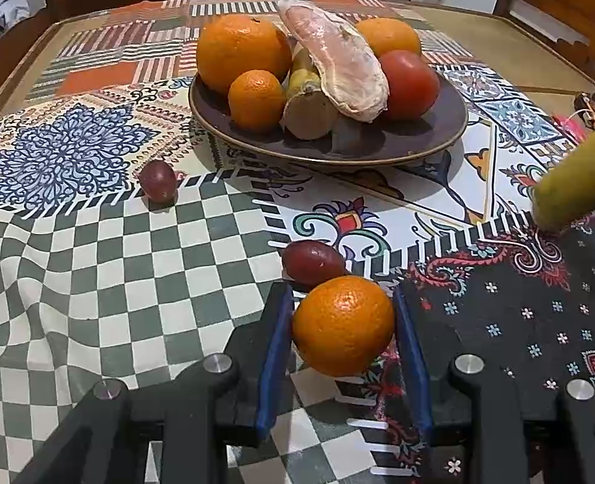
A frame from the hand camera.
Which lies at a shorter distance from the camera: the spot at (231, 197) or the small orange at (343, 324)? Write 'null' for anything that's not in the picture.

The small orange at (343, 324).

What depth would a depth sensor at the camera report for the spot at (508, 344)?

~142 millimetres.

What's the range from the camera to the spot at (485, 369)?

~72 millimetres.

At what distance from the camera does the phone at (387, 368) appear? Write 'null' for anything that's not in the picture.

null

